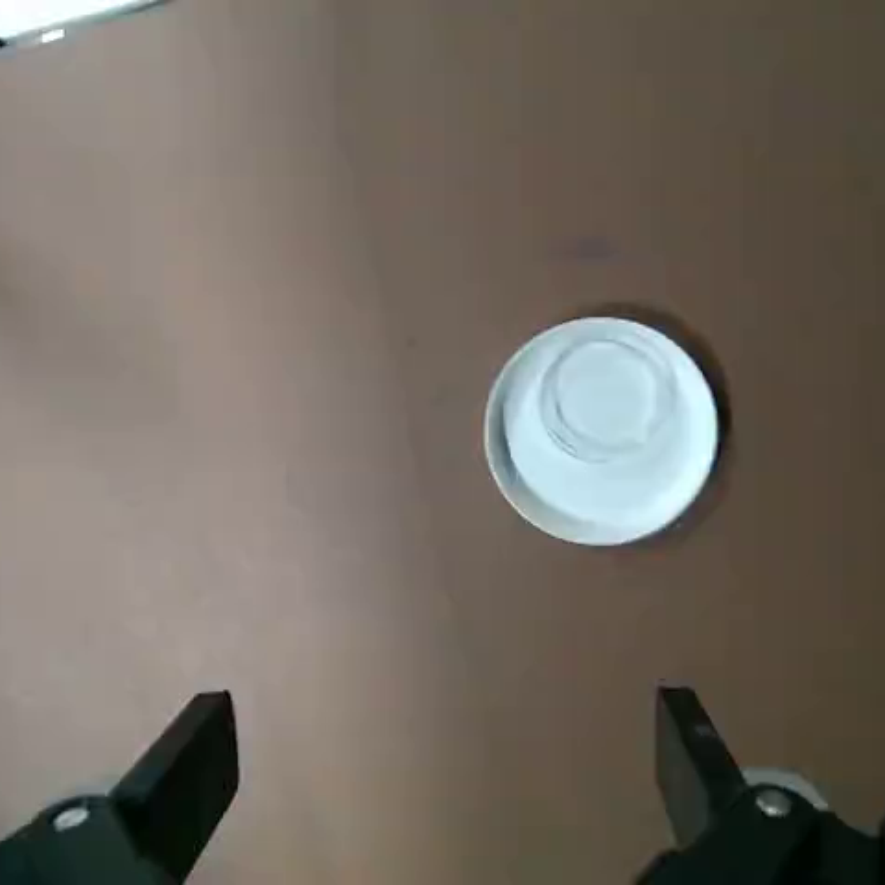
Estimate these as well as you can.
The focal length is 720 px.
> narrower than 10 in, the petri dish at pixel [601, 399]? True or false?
True.
